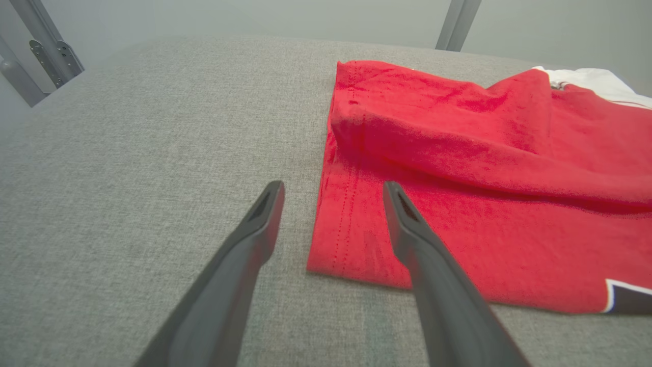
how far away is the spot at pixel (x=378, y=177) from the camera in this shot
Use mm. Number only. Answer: 160
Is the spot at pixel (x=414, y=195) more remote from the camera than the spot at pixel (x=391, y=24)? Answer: No.
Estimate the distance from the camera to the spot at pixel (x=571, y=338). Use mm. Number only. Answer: 110
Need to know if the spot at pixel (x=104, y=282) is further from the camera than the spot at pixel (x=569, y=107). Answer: No.
